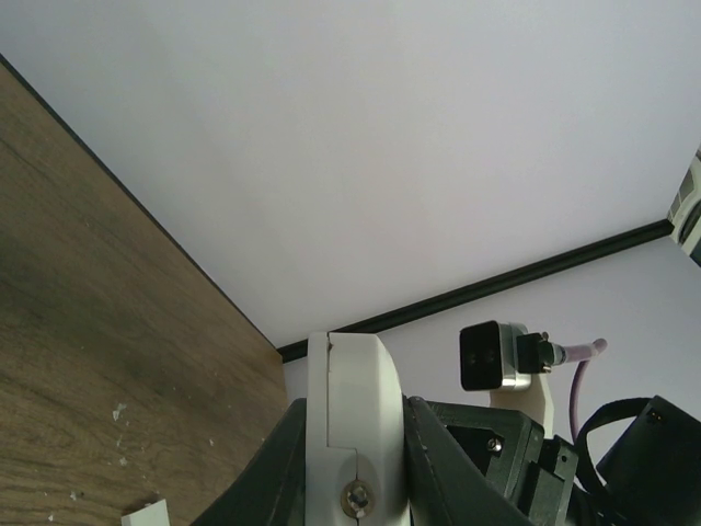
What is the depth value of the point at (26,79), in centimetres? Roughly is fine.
Close to 47 cm.

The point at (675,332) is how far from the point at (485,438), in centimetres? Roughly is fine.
That's roughly 87 cm.

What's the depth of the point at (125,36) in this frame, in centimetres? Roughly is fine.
46 cm, roughly.

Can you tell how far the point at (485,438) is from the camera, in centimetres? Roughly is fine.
20 cm from the camera.

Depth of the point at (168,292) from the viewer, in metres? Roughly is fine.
Depth: 0.58 m.

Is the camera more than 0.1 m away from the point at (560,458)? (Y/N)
Y

